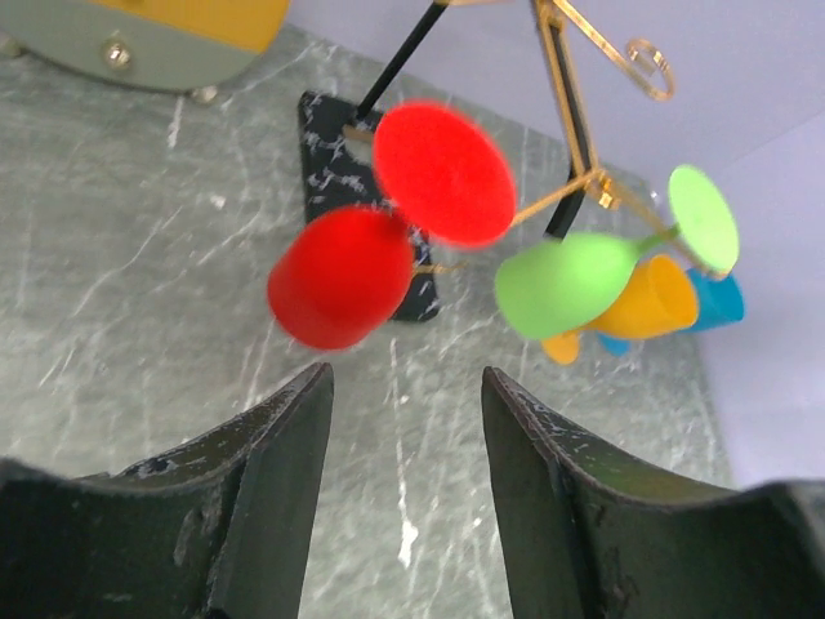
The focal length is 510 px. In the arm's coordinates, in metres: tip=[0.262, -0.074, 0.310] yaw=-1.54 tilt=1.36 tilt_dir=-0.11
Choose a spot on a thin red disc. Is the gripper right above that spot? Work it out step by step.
Thin red disc: pixel (445, 174)
Going straight down, the gripper lands at: (206, 482)
Offset right in the image ≈ 0.029 m
Offset up in the image ≈ 0.107 m
Image right, in the arm's axes = (cos(yaw), sin(yaw)) = (cos(-1.54), sin(-1.54)) = (0.031, -1.000)
Image up, in the arm's axes = (-sin(yaw), cos(yaw)) = (1.000, 0.031)
Move = offset right × image right + offset up × image up = 0.029 × (0.031, -1.000) + 0.107 × (1.000, 0.031) = (0.108, -0.026) m
Target = tip + move = (0.262, -0.074) + (0.108, -0.026) = (0.370, -0.100) m
Distance to move = √(0.108² + (-0.026)²) = 0.111 m
Lined up (within 0.02 m)? 0.111 ≥ 0.02, so no
